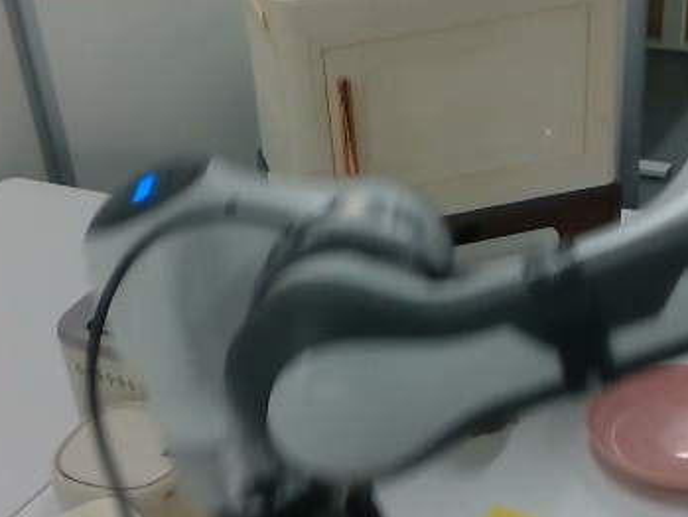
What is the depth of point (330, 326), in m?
0.48
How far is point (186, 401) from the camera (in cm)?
60.0
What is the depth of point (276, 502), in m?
0.65
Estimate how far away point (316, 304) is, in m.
0.48
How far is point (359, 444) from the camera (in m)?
0.49
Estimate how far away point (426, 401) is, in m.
0.49
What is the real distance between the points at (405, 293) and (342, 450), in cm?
7.0
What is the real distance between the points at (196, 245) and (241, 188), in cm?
3.5
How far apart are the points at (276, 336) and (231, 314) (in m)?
0.09
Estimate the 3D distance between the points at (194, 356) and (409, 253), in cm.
12.2
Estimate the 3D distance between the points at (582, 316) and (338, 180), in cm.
15.7
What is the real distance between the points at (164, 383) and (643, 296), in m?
0.24
